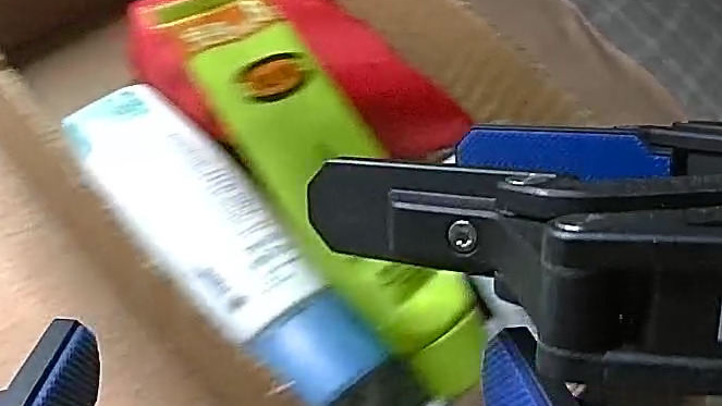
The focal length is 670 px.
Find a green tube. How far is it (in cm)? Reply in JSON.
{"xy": [278, 103], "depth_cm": 21.2}
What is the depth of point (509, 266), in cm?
10.2
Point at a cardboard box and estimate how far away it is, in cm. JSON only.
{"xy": [29, 0], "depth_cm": 26.9}
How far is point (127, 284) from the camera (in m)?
0.221
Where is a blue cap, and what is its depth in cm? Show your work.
Pixel: (320, 349)
Edges: (289, 312), (348, 388)
Span in the image = sqrt((348 - 289)**2 + (388 - 312)**2) = 96 px
Actual span ~ 2.9 cm
Distance = focal length * actual span / span in the image = 670 * 2.9 / 96 = 20.2 cm
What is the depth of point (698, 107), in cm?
39.5
